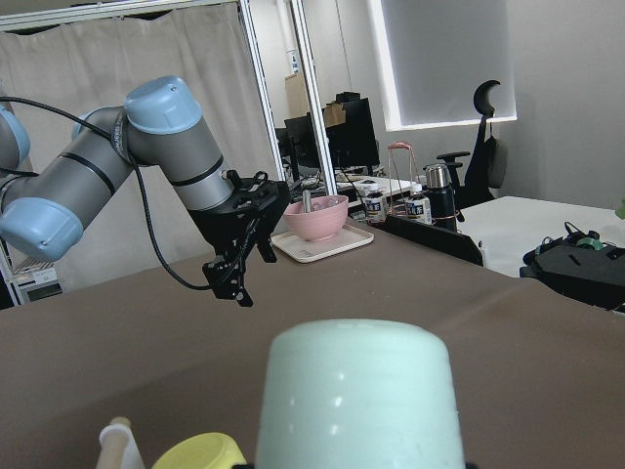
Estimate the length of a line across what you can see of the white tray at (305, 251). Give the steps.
True span ≈ 25.6 cm
Edges: (280, 249), (373, 238)
Span in pixels = sqrt((373 - 280)^2 + (249 - 238)^2) = 94 px
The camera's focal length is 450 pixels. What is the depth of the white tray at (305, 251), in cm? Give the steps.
Depth = focal length * true span / span in pixels = 450 * 25.6 / 94 = 122.6 cm
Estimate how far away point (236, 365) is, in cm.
70.2
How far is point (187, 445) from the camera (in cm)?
28.8
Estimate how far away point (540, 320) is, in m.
0.648
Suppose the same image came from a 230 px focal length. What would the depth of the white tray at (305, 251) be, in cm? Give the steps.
Depth = focal length * true span / span in pixels = 230 * 25.6 / 94 = 62.6 cm
